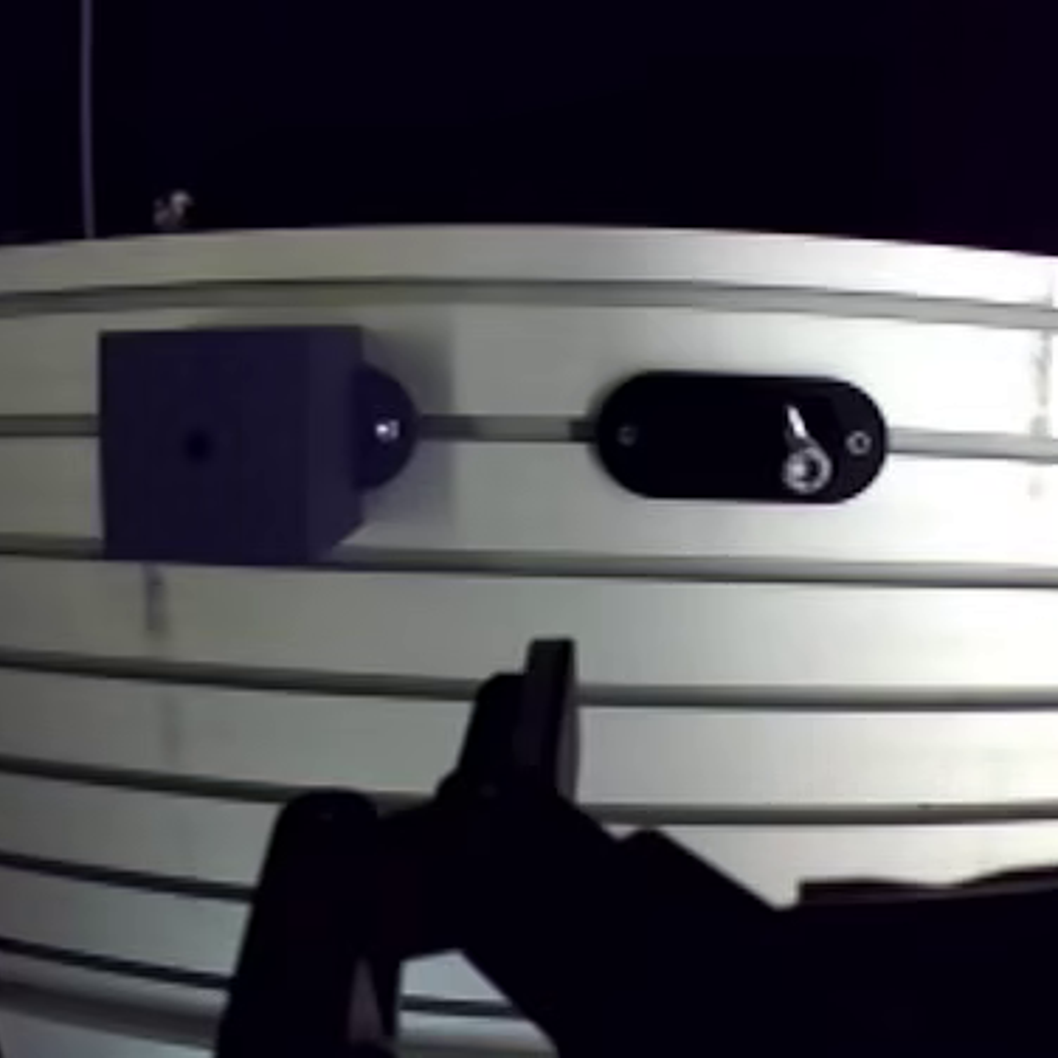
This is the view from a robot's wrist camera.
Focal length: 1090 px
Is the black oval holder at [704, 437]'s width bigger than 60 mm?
nope
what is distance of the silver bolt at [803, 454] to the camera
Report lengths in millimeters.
378 mm
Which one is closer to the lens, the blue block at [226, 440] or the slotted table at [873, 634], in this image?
the blue block
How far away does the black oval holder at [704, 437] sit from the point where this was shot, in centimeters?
38.0 cm
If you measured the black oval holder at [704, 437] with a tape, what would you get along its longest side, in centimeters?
10.7 cm
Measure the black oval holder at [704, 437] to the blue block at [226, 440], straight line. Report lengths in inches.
6.4 in
